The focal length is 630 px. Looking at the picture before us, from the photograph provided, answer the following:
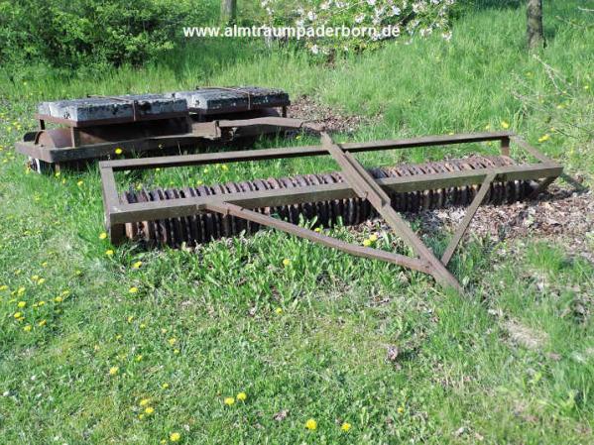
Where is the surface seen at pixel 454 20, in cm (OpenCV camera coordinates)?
(233, -299, 938)

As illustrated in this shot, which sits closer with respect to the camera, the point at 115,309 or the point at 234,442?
the point at 234,442

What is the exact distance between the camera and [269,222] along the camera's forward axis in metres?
3.59

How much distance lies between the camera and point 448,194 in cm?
443

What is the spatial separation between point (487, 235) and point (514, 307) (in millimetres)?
938

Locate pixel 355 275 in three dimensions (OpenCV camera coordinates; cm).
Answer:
(34, 31, 372)

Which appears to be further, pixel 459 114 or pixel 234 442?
pixel 459 114

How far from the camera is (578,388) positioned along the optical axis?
2538 millimetres

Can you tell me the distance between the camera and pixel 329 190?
3.99 metres

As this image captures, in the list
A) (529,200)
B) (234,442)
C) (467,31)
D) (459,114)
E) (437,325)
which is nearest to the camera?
(234,442)

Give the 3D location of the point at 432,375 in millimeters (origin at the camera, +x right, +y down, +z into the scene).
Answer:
(616, 693, 2881)

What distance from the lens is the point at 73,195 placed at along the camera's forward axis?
4.96 meters

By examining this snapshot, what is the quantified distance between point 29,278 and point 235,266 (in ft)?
4.23

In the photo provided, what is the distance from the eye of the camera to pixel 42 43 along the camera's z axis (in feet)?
29.0

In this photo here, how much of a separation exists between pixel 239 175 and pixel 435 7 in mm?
4698

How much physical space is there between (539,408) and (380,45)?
730 cm

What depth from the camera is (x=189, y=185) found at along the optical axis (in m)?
4.89

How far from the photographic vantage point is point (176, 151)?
5566 mm

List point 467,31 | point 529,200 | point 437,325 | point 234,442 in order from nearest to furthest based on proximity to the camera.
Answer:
point 234,442, point 437,325, point 529,200, point 467,31

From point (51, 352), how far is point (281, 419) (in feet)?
4.33

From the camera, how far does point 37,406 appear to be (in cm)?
286

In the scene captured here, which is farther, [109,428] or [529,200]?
[529,200]

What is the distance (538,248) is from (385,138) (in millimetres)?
2519
